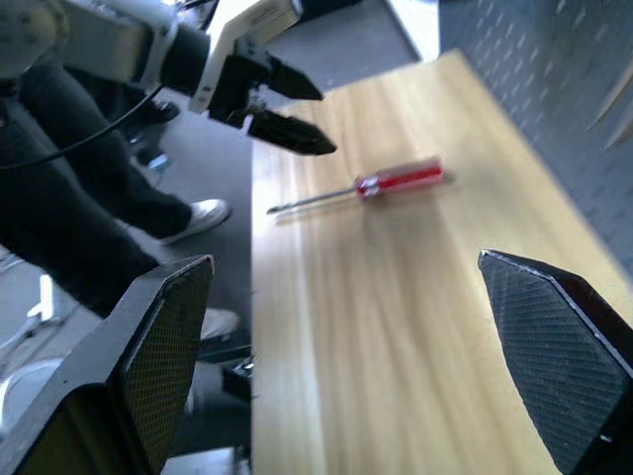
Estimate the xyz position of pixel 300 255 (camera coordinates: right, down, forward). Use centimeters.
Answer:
(-1.1, 1.9, 37.7)

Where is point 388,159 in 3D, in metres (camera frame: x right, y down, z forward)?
(0.082, -0.082, 0.420)

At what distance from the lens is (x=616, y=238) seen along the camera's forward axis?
0.928 ft

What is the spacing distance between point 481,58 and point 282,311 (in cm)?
36.3

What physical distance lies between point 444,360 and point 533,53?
10.77 inches

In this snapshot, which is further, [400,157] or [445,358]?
[400,157]

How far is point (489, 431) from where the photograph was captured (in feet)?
0.80

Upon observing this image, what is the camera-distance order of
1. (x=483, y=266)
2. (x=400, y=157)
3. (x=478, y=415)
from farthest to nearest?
(x=400, y=157)
(x=478, y=415)
(x=483, y=266)

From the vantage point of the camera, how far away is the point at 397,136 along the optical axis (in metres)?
0.44

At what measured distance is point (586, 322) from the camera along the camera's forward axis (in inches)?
2.53

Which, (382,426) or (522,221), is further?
(522,221)

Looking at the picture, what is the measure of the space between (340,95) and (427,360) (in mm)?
370

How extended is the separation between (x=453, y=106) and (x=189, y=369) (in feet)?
1.44

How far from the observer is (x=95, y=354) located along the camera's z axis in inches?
2.41

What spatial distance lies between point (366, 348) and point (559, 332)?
24.2 centimetres

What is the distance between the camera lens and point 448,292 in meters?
0.31

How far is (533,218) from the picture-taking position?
0.33 m

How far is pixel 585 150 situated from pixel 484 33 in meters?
0.20

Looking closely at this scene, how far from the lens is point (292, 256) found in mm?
379

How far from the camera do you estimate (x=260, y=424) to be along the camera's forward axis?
292 millimetres

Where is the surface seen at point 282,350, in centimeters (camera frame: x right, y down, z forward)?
(-2.4, 9.5, 32.3)

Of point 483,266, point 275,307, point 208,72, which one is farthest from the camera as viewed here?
point 275,307

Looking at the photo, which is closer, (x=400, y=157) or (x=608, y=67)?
(x=608, y=67)
